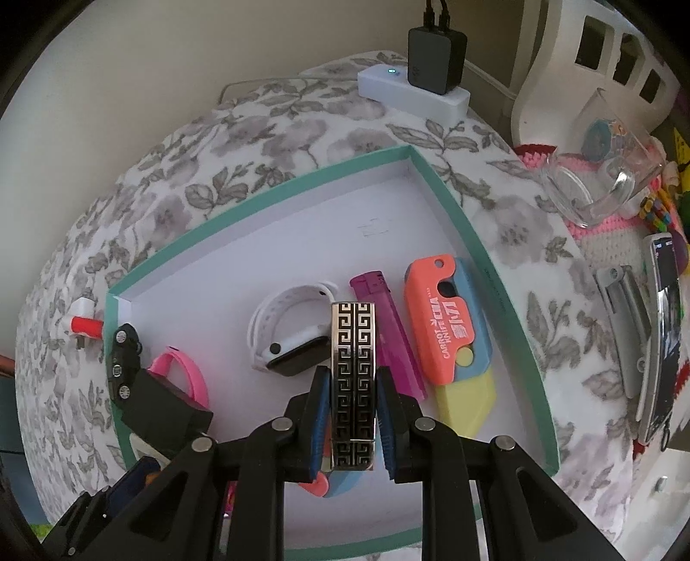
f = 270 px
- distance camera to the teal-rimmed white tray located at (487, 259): 0.133 m
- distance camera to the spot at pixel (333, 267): 0.173 m
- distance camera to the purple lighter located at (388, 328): 0.148 m
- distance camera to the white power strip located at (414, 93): 0.189 m
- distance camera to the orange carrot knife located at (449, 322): 0.131 m
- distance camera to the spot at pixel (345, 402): 0.111 m
